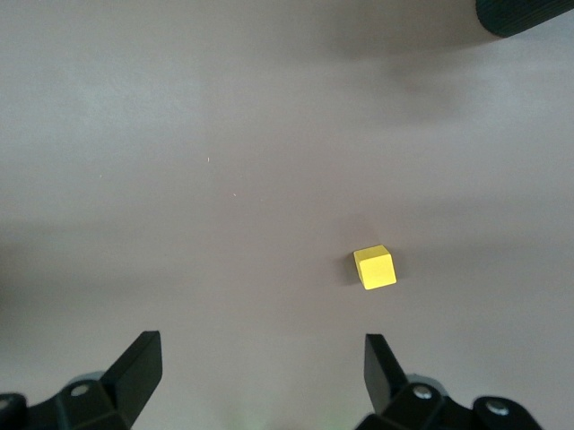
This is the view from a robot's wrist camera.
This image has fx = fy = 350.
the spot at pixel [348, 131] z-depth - 52.4 cm
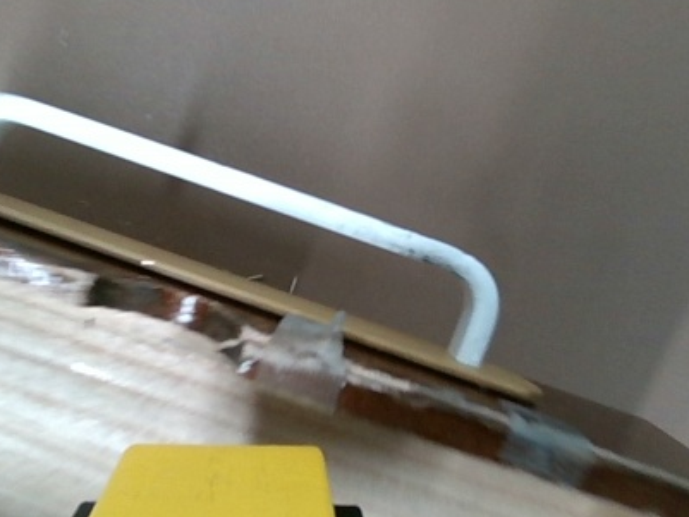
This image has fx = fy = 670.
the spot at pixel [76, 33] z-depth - 32.2 cm
